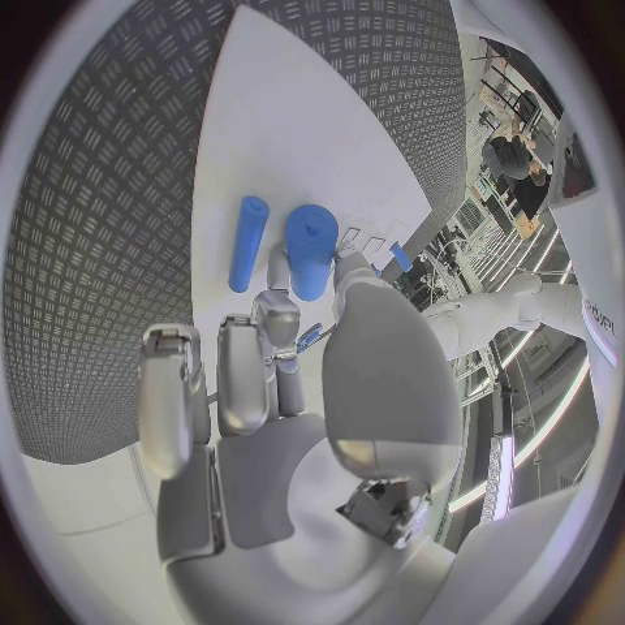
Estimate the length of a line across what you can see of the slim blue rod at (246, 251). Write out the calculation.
Real size ≈ 4.8 cm
Edge pixels: (239, 292), (257, 196)
Size in the image = √((257 - 239)² + (292 - 196)²) = 98 px
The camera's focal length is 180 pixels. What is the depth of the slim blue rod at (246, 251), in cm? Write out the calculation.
Distance from the camera = focal length · real size / size in the image = 180 · 4.8 / 98 = 8.8 cm
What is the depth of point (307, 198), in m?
0.107
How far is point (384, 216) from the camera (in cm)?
18.4
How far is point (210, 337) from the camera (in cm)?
15.6
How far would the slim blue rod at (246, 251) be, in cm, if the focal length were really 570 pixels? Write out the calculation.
Distance from the camera = focal length · real size / size in the image = 570 · 4.8 / 98 = 27.9 cm
